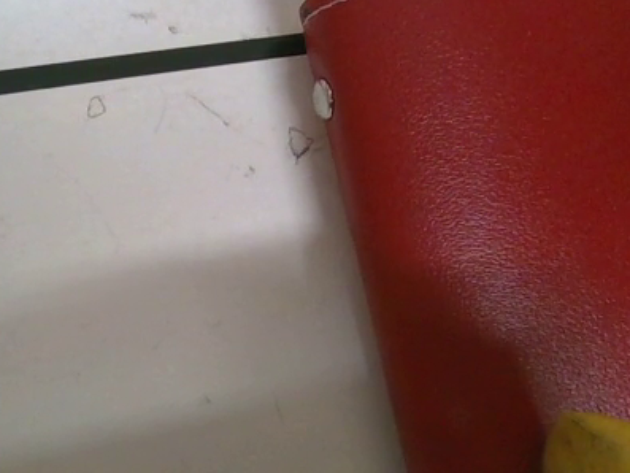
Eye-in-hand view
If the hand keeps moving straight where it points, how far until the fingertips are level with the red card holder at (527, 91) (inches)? 1.1 inches
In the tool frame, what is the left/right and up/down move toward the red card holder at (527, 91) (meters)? right by 0.046 meters, up by 0.046 meters
